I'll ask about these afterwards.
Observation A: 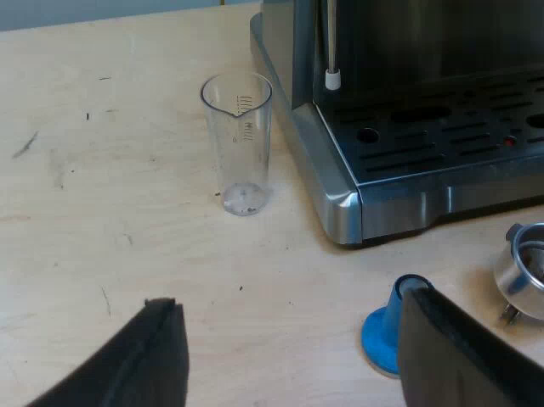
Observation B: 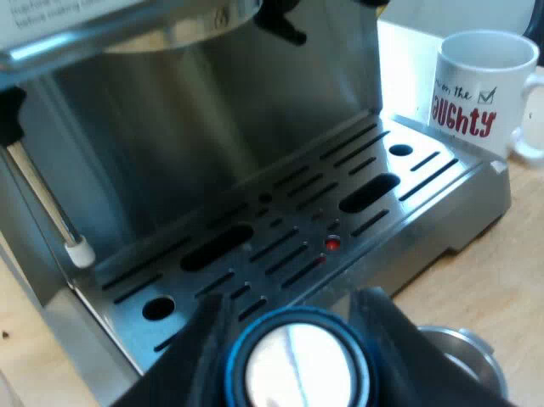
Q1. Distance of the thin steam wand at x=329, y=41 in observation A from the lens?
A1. 16.0 in

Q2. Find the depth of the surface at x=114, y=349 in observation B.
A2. 11.2 in

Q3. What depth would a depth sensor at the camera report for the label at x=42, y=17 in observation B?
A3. 5.6 in

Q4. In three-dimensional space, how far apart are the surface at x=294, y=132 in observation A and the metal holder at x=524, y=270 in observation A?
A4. 8.5 in

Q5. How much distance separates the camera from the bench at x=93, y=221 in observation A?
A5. 17.3 in

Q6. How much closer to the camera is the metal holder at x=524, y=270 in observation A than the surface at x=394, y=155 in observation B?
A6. 2.8 in

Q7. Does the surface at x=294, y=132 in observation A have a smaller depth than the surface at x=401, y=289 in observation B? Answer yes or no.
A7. no

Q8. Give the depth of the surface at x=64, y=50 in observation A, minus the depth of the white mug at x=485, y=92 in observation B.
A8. 7.8 in

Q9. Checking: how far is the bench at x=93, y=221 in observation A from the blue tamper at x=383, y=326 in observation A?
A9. 10.0 in

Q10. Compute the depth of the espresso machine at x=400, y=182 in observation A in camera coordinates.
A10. 15.4 in

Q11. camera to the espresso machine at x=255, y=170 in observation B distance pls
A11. 15.3 in

